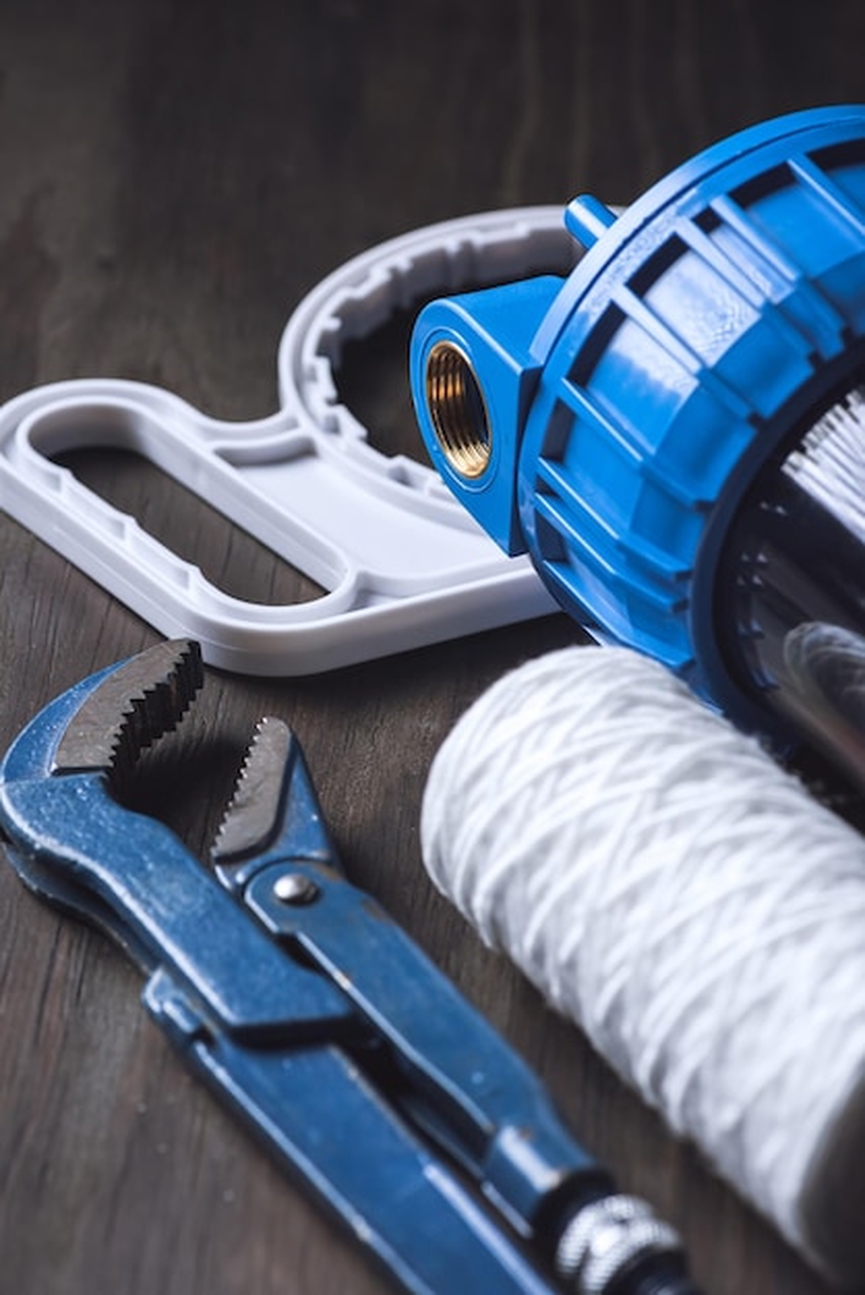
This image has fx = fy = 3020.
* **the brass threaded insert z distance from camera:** 24 inches.
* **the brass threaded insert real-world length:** 1 inch.
